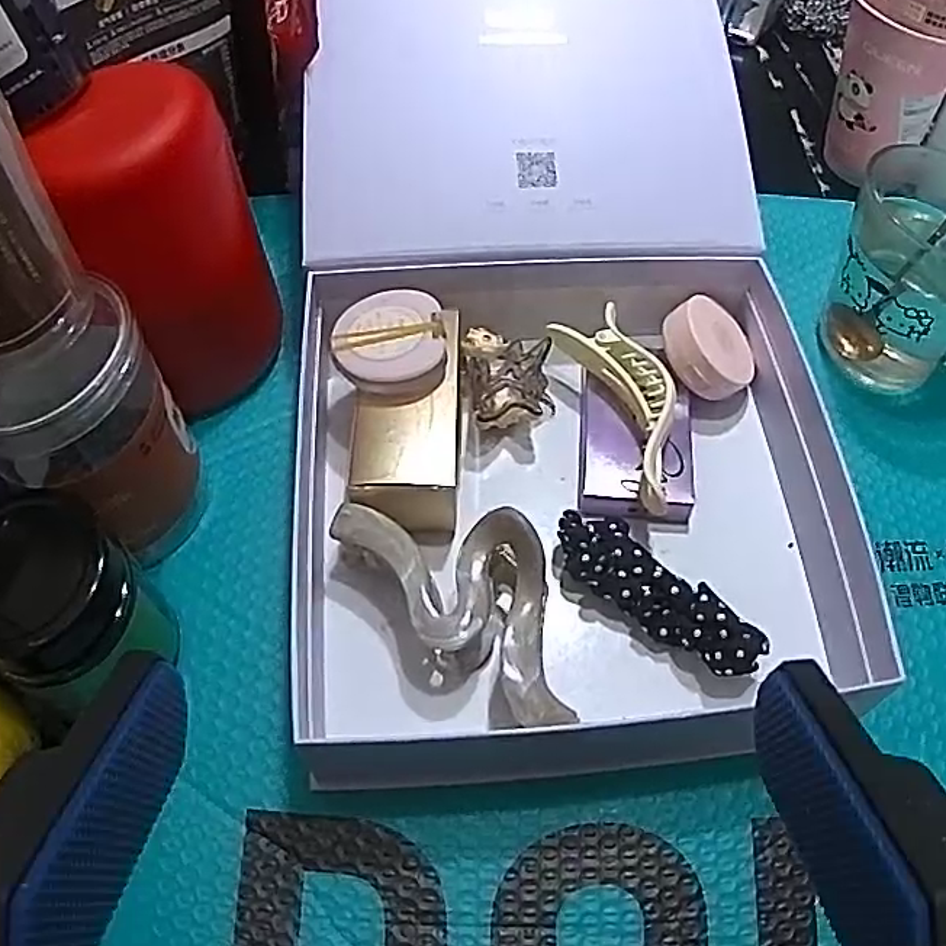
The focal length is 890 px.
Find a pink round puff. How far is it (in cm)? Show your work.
Location: (705, 343)
Endpoints: (678, 305), (738, 396)
Apparent size = sqrt((738 - 678)^2 + (396 - 305)^2) = 109 px
Physical size: about 5.1 cm
Depth = focal length * physical size / apparent size = 890 * 5.1 / 109 = 41.6 cm
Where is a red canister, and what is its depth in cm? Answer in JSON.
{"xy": [154, 234], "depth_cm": 33.7}
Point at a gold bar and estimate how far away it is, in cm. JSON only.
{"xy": [402, 451], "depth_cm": 36.4}
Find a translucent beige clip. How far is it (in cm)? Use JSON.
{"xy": [466, 613], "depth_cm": 32.6}
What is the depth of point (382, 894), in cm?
29.6
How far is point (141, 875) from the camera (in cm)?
29.6
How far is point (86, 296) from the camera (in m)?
0.310
